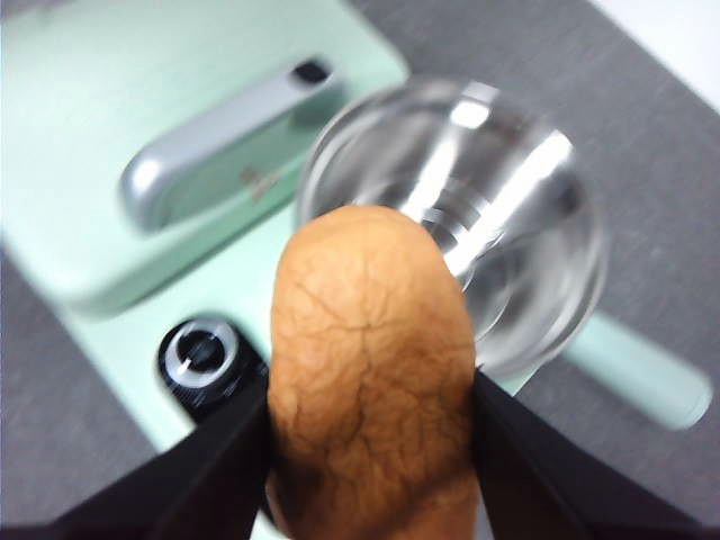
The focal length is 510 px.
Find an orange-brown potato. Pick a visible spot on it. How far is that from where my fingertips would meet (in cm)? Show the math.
Where the fingertips would meet: at (373, 389), depth ≈ 12.3 cm
Orange-brown potato: at (374, 345), depth ≈ 10.2 cm
Forward = object depth - fingertip depth = 10.2 - 12.3 = -2.1 cm
Right of the fingertips ≈ 0.0 cm
Down from the fingertips ≈ -1.4 cm
Total distance = sqrt(forward^2 + right^2 + down^2) = sqrt((-2.1)^2 + 0.0^2 + (-1.4)^2) = 2.5 cm
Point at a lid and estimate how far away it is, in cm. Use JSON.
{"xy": [104, 78], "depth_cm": 29.5}
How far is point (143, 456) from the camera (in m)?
0.307
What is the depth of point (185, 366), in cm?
25.9
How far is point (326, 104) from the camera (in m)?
0.291
